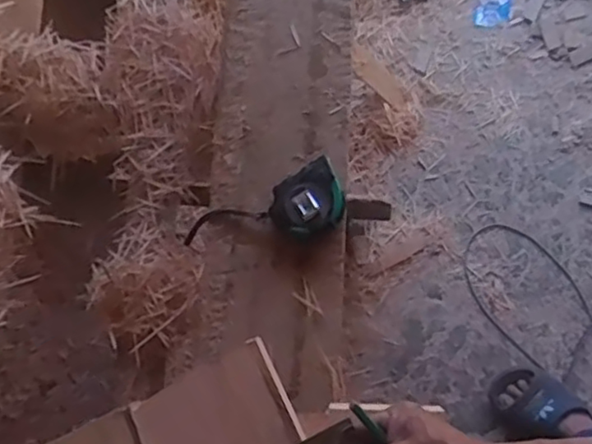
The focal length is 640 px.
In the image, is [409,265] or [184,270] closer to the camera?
[184,270]

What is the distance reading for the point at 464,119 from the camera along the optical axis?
1.336 meters

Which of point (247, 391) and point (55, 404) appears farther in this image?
point (55, 404)

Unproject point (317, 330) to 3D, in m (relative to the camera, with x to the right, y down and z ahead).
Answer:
(0.022, 0.105, 0.623)

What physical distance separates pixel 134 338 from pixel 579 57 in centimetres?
110.6

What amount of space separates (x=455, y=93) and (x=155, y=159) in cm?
80.1

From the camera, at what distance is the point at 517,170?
51.63 inches

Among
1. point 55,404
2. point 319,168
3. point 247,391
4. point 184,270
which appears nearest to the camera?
point 247,391

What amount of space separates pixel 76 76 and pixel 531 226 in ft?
3.020

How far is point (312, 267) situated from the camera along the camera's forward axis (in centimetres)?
63.3

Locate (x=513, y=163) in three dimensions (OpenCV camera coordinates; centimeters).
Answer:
(45.8, -12.4, 131.4)

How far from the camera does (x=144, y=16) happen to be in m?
0.779

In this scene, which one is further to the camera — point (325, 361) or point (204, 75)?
point (204, 75)

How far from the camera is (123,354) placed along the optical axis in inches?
28.10

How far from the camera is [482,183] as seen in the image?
1.315 metres

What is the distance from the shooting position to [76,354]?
4.222 ft

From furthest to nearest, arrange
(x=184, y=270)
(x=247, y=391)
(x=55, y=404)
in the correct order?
(x=55, y=404) → (x=184, y=270) → (x=247, y=391)

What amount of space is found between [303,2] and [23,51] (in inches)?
12.84

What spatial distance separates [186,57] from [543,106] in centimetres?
86.4

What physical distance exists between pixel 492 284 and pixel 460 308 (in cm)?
8.4

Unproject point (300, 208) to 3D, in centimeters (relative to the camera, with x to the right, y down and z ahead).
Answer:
(0.5, -1.3, 61.0)

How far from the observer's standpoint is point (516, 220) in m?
1.297

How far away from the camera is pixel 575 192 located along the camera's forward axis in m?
1.289
